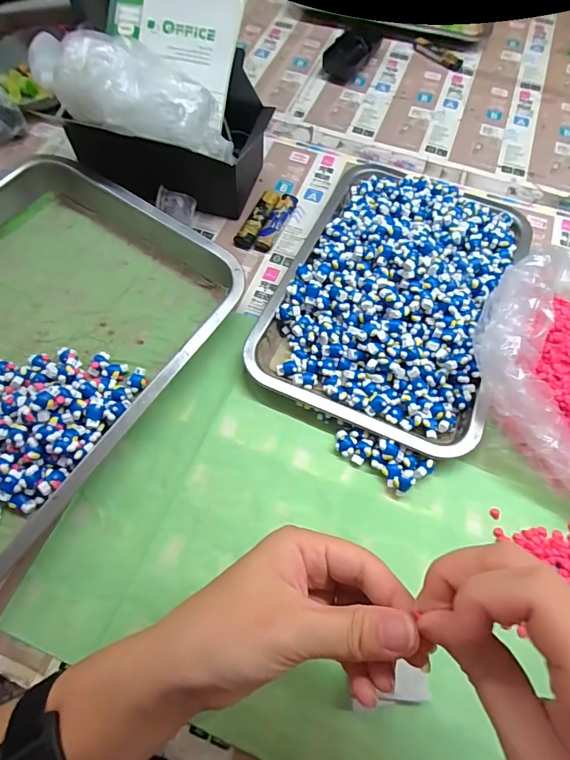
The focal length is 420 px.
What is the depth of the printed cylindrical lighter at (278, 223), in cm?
45.8
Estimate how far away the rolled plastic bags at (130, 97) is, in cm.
39.3
